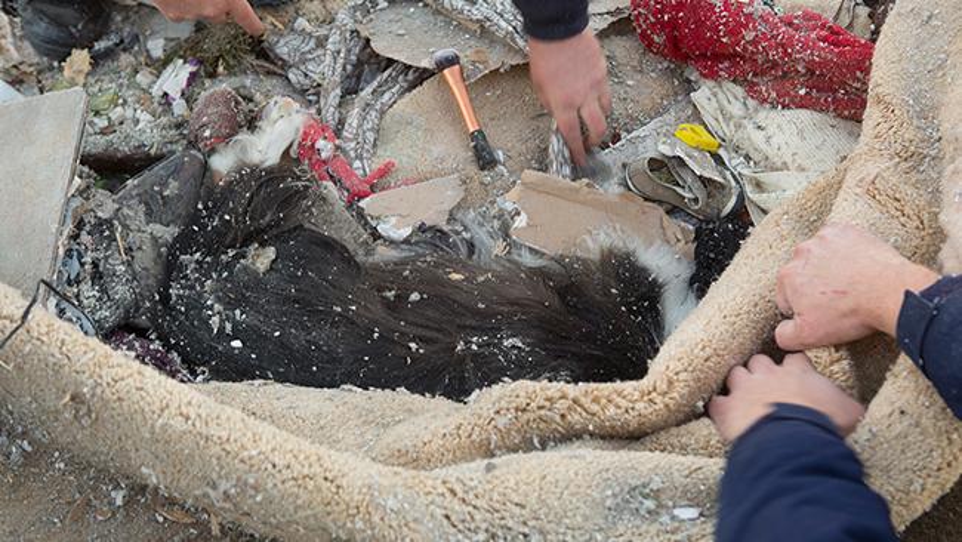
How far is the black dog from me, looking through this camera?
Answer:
1.89m
